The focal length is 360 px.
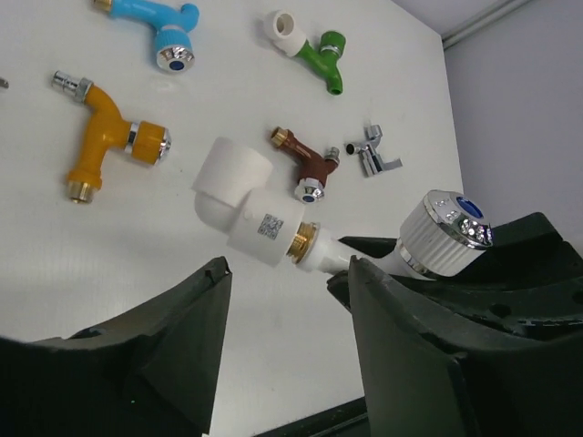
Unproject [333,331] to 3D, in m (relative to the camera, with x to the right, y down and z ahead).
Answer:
(0.053, 0.142, 0.472)

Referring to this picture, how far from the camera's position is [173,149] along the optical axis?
37.5 cm

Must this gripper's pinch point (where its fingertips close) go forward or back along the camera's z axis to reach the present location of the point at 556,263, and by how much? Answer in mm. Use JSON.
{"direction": "forward", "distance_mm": 40}

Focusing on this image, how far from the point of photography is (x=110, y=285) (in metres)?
0.317

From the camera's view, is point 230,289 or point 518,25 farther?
point 518,25

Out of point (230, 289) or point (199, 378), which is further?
point (230, 289)

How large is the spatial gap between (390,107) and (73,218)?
53.5 centimetres

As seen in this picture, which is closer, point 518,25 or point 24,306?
point 24,306

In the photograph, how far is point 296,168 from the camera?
476 millimetres

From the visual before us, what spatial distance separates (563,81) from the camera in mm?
668

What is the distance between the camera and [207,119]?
1.330 feet

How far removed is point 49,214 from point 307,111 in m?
0.343

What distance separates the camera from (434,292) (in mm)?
178

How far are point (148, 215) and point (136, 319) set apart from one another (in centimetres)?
28.7

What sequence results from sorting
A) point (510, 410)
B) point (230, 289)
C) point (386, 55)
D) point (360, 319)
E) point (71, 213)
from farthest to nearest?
point (386, 55), point (71, 213), point (230, 289), point (360, 319), point (510, 410)

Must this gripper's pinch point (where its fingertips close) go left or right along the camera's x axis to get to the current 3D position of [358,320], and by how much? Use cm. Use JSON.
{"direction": "right", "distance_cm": 2.5}

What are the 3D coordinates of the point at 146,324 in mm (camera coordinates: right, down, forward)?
(-33, 22, 78)

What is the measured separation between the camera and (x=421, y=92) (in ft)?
2.358

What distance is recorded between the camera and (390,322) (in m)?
0.088

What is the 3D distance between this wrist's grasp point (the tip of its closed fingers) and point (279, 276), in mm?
287

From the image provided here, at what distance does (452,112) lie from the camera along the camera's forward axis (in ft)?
2.737

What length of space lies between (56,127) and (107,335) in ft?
1.027

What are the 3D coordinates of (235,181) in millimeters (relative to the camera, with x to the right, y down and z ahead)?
(-28, -20, 172)

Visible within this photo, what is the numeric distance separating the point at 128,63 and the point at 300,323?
0.345 m

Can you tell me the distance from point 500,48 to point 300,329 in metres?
0.740

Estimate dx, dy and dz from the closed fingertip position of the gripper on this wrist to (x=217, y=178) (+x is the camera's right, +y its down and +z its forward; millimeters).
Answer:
(-35, -39, 23)

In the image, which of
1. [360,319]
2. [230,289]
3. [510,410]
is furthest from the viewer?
[230,289]
